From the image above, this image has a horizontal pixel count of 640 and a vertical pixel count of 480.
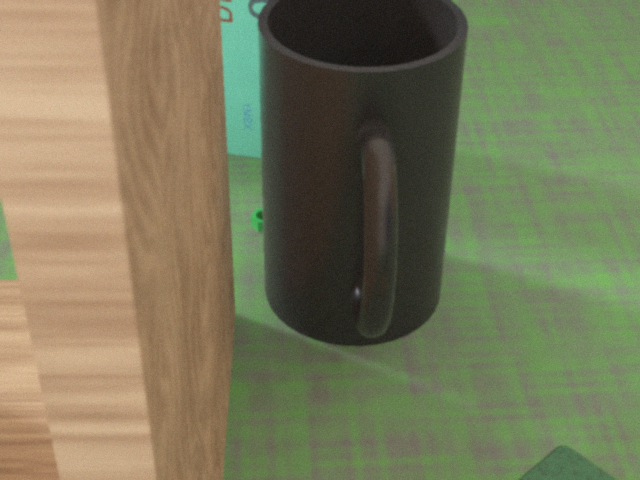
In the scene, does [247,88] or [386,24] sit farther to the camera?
[247,88]

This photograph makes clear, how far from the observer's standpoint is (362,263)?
360 mm

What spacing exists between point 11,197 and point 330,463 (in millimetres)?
212

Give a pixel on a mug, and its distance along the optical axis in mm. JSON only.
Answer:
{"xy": [327, 163], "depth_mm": 337}

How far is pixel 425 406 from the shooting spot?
361mm

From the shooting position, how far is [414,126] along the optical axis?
0.332 metres

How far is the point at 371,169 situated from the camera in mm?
309

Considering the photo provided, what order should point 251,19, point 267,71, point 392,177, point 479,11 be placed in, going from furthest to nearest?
point 479,11 → point 251,19 → point 267,71 → point 392,177

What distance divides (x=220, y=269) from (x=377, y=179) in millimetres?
56

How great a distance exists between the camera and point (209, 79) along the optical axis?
0.286 metres

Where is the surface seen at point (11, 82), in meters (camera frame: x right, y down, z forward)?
(-0.039, -0.020, 0.138)

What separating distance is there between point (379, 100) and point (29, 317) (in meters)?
0.179

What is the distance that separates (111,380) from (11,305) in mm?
216

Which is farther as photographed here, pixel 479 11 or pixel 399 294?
pixel 479 11

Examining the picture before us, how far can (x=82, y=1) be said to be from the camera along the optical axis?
13.1cm

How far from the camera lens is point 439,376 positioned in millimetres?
372

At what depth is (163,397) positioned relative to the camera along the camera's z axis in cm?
19.5

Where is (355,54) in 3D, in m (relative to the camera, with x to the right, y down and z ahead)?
(0.013, -0.066, 0.383)
